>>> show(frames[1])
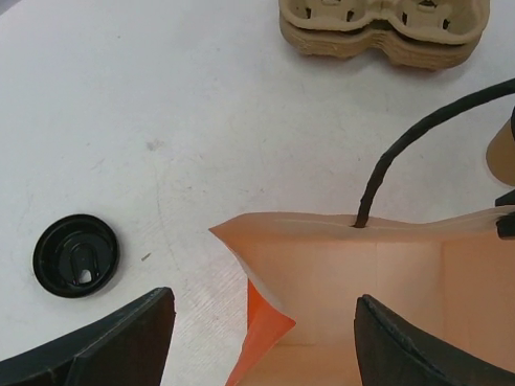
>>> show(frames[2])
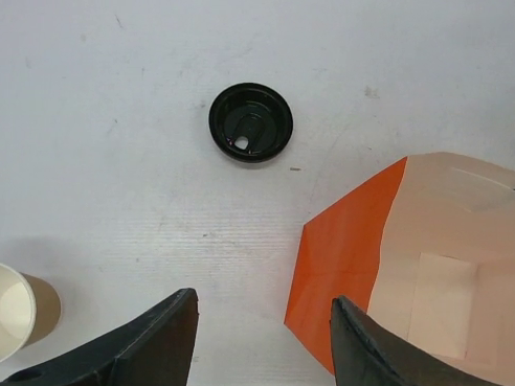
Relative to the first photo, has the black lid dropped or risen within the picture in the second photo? Risen
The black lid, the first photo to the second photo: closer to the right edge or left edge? Right edge
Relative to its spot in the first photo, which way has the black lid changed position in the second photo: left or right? Right
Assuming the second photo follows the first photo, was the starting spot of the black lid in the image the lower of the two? Yes
